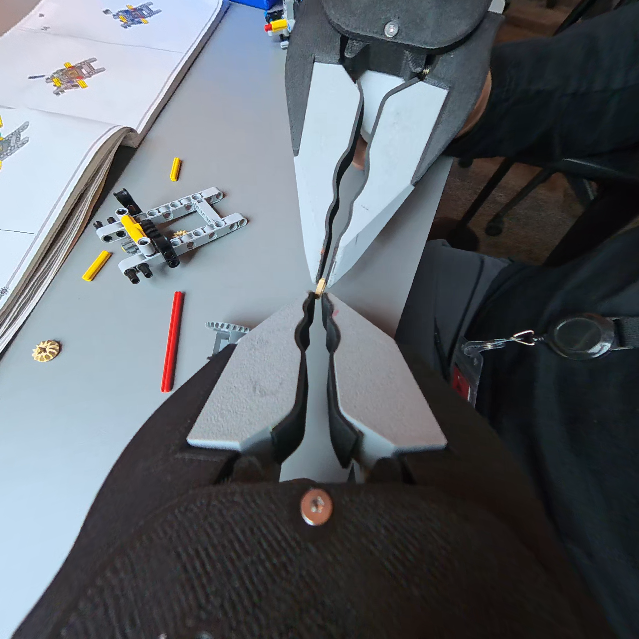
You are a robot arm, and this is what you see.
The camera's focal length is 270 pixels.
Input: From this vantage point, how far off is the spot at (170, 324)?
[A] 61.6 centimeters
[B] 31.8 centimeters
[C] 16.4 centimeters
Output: [C]
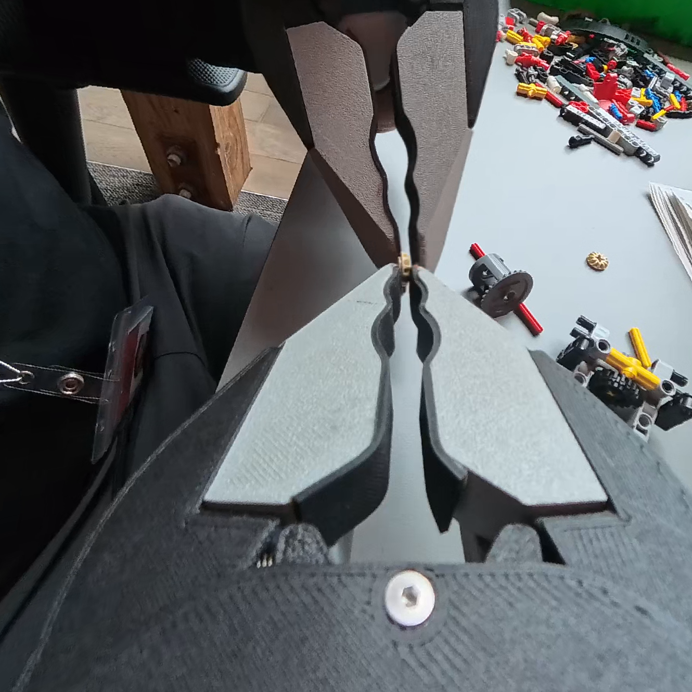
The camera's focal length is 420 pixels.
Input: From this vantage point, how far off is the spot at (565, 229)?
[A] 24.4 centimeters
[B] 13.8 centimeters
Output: [A]
